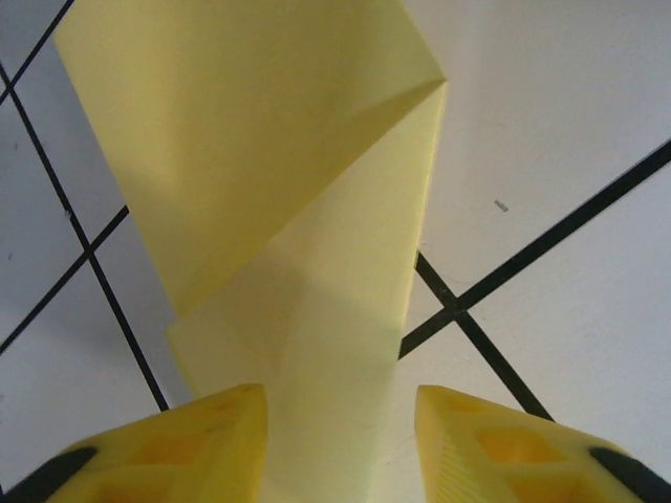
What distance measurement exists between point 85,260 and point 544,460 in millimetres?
168

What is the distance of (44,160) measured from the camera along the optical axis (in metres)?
0.18

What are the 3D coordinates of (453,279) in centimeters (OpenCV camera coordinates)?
(3.1, 0.6, 10.6)

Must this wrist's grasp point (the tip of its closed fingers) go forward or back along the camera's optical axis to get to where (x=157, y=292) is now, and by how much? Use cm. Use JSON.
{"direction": "forward", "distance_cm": 5.4}

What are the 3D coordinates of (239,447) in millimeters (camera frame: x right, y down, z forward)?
(-16, 33, 70)

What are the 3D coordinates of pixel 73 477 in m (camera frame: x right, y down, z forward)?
(-0.036, 0.031, 0.057)

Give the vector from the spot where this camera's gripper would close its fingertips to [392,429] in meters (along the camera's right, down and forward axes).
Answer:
(0.014, 0.012, 0.016)

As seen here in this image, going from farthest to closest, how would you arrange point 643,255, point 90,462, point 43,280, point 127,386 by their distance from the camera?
point 43,280, point 127,386, point 643,255, point 90,462

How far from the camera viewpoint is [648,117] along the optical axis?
9.2 cm

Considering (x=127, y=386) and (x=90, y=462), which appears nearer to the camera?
(x=90, y=462)

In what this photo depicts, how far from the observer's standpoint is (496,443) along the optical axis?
2.86 inches

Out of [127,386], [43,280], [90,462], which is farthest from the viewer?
[43,280]

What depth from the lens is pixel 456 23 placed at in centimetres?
11.1

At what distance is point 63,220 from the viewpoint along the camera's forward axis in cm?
17.1

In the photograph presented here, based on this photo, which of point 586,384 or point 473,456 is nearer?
point 473,456

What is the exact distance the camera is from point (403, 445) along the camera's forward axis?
108 millimetres

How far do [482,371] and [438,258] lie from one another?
30mm

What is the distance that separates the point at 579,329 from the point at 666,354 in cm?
1.7

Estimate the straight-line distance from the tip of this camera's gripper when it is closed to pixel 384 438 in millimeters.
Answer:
26

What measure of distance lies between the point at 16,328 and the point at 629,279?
0.22 metres

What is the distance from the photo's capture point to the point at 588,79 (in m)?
0.10

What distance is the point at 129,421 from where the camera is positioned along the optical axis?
0.15 m

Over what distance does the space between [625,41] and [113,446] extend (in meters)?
0.13

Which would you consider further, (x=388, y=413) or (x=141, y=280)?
(x=141, y=280)

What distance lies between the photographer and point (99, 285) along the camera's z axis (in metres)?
0.16

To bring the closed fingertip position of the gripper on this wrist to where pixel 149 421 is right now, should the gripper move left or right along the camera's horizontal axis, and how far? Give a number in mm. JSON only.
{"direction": "left", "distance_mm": 34}

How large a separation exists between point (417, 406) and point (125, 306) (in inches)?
4.50
